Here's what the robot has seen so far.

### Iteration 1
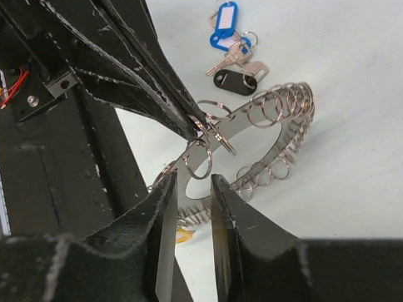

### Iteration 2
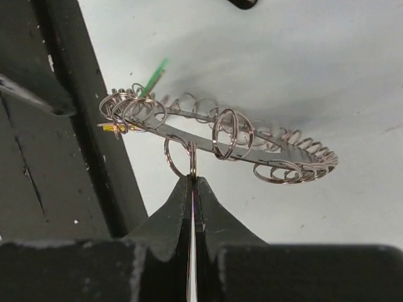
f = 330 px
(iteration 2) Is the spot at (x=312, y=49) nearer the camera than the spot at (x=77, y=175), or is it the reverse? The spot at (x=312, y=49)

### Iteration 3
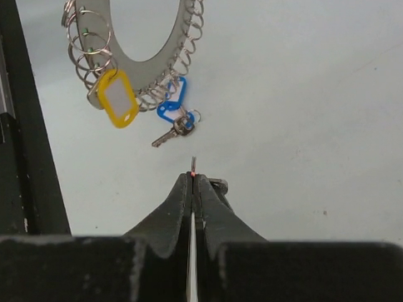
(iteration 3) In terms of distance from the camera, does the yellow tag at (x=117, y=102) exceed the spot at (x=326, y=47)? No

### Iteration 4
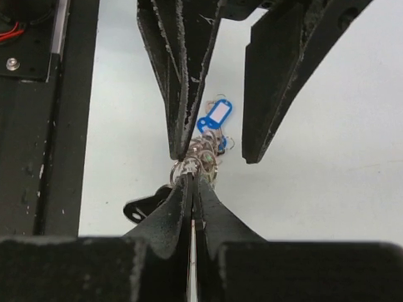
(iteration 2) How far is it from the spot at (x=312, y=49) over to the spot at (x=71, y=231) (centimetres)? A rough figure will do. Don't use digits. Twenty-eight centimetres
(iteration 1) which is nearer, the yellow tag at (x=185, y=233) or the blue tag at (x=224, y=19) The yellow tag
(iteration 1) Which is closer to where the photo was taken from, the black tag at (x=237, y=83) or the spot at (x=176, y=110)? The spot at (x=176, y=110)
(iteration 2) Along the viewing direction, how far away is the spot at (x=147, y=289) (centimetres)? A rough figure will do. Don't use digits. Four centimetres
